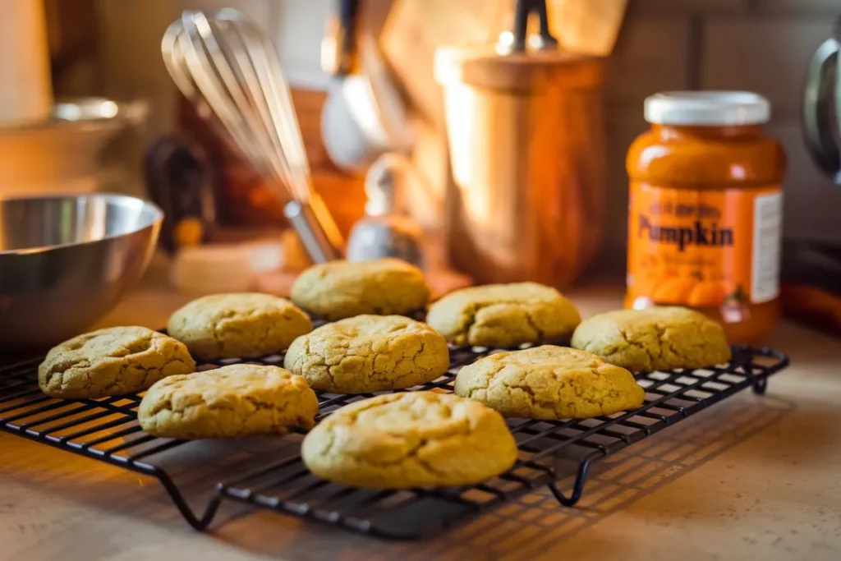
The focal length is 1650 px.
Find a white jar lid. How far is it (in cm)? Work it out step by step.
Location: (707, 108)
Edge pixels: (645, 108), (769, 108)
Apparent size = 769 - 645 = 124 px
Real size ≈ 6.9 cm
Distance from the camera = focal length · real size / apparent size = 1650 · 6.9 / 124 = 91.8 cm
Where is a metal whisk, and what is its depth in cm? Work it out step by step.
Location: (251, 112)
Edge pixels: (190, 11), (337, 255)
Apparent size = √((337 - 190)² + (255 - 11)²) = 285 px
Real size ≈ 19.4 cm
Distance from the camera = focal length · real size / apparent size = 1650 · 19.4 / 285 = 112.3 cm
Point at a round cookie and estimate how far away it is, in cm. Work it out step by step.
Location: (411, 443)
Edge pixels: (301, 448), (513, 439)
Apparent size = √((513 - 301)² + (448 - 439)²) = 212 px
Real size ≈ 9.0 cm
Distance from the camera = focal length · real size / apparent size = 1650 · 9.0 / 212 = 70.0 cm
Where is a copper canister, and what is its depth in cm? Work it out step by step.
Location: (523, 163)
Edge pixels: (517, 53), (531, 280)
Apparent size = √((531 - 517)² + (280 - 53)²) = 227 px
Real size ≈ 14.5 cm
Distance from the camera = focal length · real size / apparent size = 1650 · 14.5 / 227 = 105.4 cm
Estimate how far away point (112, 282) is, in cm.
90.7
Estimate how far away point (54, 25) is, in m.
1.282
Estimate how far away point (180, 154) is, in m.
1.144
